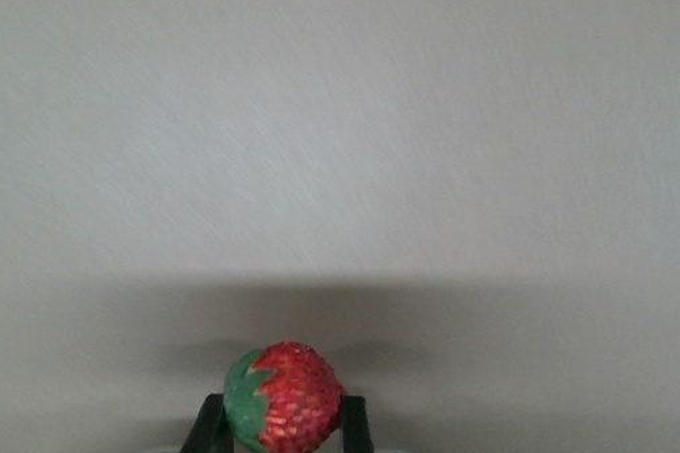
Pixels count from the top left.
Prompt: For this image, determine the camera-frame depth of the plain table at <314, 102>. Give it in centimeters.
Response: 17.3 centimeters.

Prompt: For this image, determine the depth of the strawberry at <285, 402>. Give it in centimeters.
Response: 13.7 centimeters.

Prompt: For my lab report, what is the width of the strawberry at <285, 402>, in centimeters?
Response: 3.1 centimeters.

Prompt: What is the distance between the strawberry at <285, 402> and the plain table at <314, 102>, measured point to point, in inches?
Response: 3.7 inches.

